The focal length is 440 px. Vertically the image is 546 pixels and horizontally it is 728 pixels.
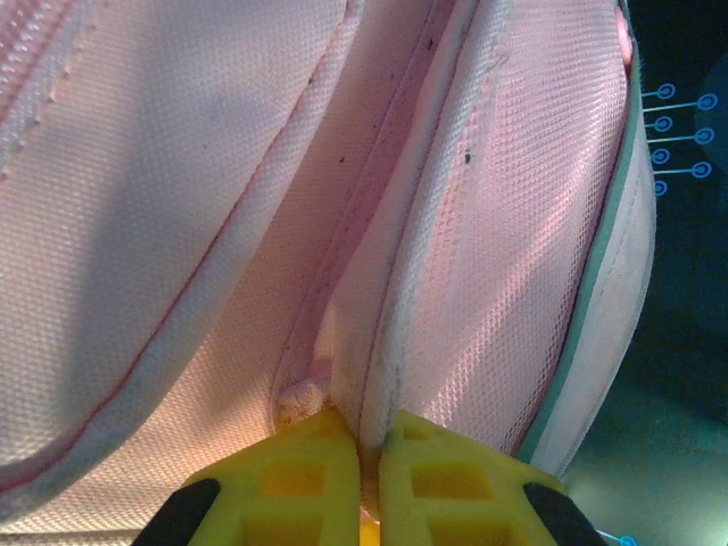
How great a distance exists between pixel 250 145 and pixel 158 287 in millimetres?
32

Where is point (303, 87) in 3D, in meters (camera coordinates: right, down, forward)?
(-0.012, -0.037, 0.089)

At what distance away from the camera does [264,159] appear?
0.088 meters

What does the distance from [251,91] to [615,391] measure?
1.939 feet

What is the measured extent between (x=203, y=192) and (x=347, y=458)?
0.054 m

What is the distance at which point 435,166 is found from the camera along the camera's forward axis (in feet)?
0.264

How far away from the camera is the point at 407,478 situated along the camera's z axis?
0.064m

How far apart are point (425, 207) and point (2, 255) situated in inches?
2.76

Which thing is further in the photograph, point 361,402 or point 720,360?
point 720,360

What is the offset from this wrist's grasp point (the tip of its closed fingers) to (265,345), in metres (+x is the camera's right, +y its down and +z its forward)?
(-0.024, -0.017, 0.009)

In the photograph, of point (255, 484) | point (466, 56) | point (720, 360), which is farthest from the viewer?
point (720, 360)

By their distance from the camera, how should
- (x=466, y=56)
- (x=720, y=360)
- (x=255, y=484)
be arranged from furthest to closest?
(x=720, y=360) → (x=466, y=56) → (x=255, y=484)

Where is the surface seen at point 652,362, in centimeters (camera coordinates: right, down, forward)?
(33.9, 10.6, 51.5)

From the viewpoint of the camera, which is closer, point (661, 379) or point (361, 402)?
point (361, 402)

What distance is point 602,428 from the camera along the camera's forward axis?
0.547 m

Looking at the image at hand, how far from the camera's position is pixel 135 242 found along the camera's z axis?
0.079 meters

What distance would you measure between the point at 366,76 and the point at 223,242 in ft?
0.153

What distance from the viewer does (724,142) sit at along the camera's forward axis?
471 millimetres

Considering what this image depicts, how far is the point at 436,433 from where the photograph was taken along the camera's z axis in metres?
0.077

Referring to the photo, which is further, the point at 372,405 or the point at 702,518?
the point at 702,518

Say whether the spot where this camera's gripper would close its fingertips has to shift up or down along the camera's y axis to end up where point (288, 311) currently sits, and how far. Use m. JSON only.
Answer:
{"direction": "up", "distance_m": 0.025}

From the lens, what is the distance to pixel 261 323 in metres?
0.101

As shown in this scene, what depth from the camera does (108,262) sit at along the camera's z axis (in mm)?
78

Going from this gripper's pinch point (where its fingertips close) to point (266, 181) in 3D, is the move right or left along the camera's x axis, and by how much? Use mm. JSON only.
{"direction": "left", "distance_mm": 21}

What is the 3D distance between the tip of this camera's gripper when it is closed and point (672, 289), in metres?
0.540

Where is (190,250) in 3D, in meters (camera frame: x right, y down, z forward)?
(-0.033, -0.004, 0.084)

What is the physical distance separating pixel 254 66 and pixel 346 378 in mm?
61
